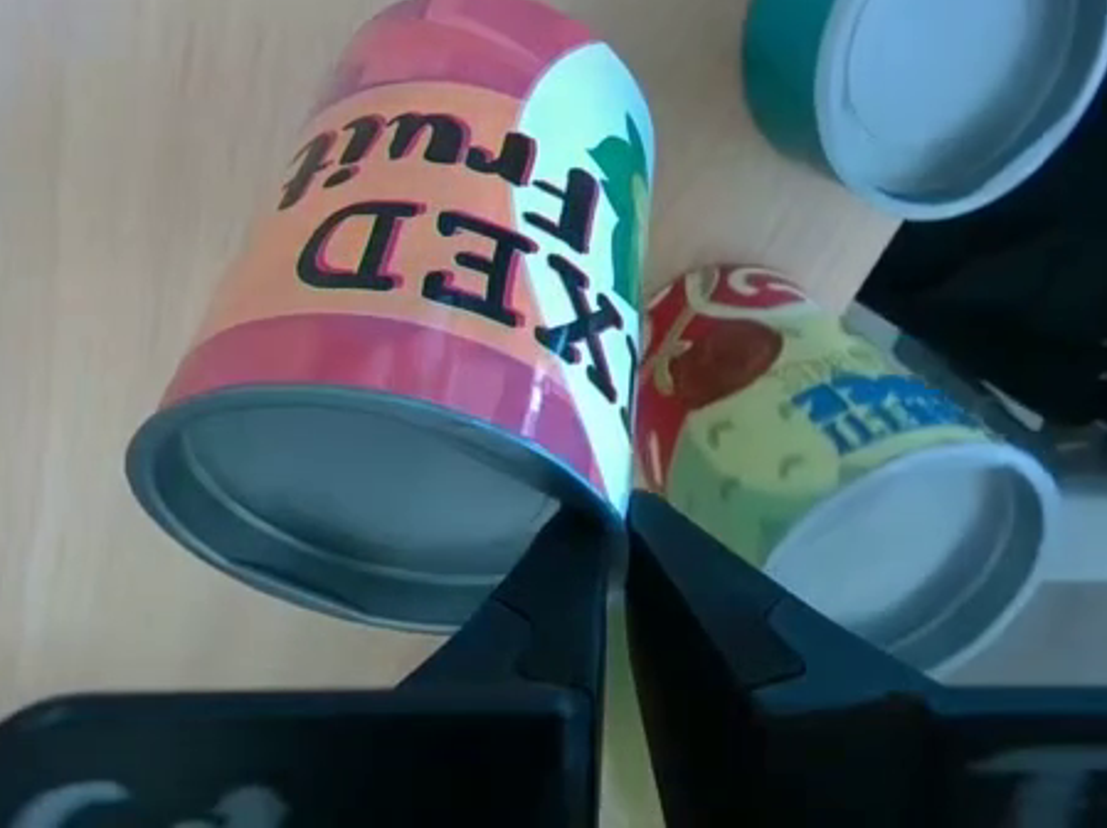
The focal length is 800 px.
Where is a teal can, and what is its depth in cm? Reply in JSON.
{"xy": [938, 52], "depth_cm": 16.3}
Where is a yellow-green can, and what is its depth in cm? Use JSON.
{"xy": [851, 469], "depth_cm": 13.9}
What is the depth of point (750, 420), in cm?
16.1
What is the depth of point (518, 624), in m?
0.068
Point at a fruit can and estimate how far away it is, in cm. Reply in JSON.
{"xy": [435, 311], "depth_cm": 8.9}
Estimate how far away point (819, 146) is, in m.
0.163
